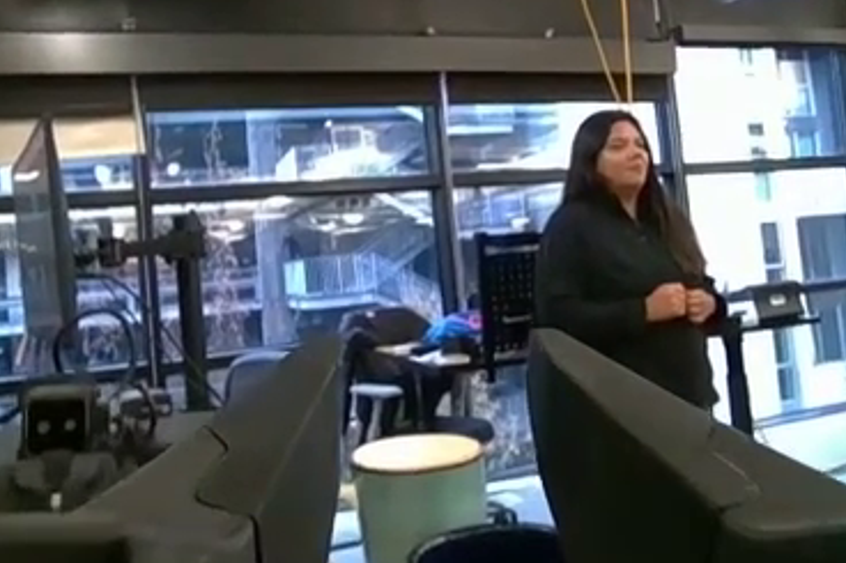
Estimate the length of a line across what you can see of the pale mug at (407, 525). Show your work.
Actual size: about 8.3 cm
Opposite edges: (362, 530), (483, 517)
Apparent size = sqrt((483 - 362)^2 + (530 - 517)^2) = 122 px
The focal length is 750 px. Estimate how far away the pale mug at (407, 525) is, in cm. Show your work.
Depth = focal length * actual size / apparent size = 750 * 8.3 / 122 = 51.0 cm
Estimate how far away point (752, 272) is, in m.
4.295
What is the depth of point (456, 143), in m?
3.782
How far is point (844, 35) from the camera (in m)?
4.425
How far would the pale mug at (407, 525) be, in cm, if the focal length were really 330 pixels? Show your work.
Depth = focal length * actual size / apparent size = 330 * 8.3 / 122 = 22.5 cm
